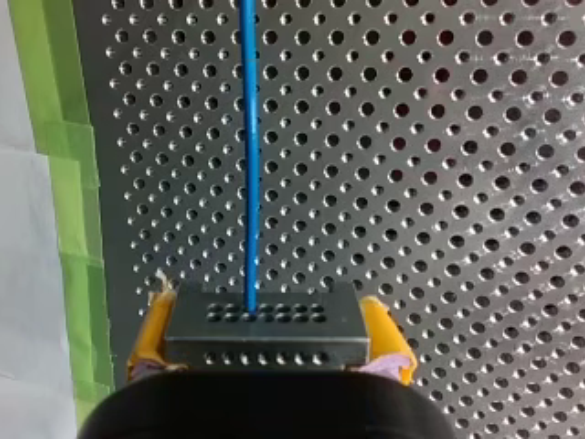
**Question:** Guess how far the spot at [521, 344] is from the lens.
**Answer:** About 37.0 cm.

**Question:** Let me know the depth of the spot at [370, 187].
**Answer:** About 35.4 cm.

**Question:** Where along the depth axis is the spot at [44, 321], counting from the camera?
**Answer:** About 47.6 cm.

